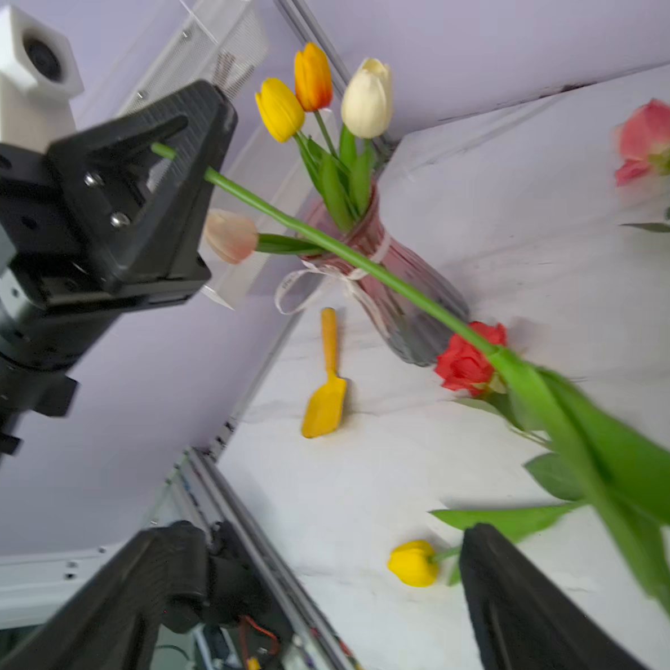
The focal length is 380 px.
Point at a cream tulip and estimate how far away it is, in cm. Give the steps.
Pixel: (366, 97)
Edges: (342, 98), (393, 98)
Apparent span = 393 - 342 = 51 px
Real span: about 3.5 cm
Distance = focal length * real span / apparent span = 380 * 3.5 / 51 = 26.1 cm
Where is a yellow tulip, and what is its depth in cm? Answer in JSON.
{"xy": [279, 111], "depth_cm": 31.5}
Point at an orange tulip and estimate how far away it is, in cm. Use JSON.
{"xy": [313, 77], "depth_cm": 31.1}
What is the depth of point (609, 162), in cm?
43.6
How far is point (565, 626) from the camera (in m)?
0.064
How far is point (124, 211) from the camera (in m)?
0.162
